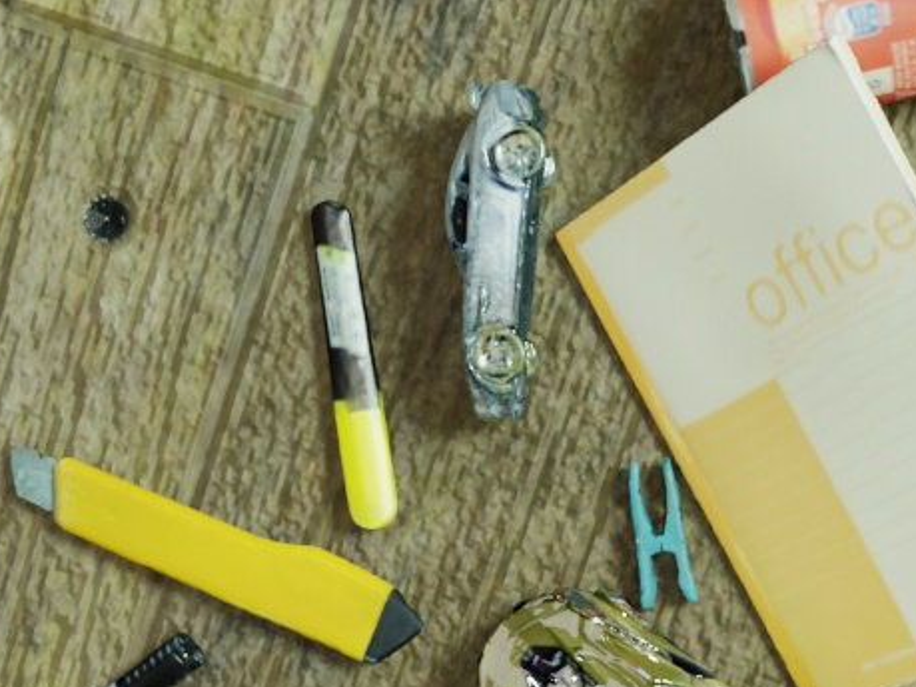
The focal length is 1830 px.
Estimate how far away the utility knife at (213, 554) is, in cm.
69.0
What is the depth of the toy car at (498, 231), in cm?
65.7
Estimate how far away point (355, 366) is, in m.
0.677
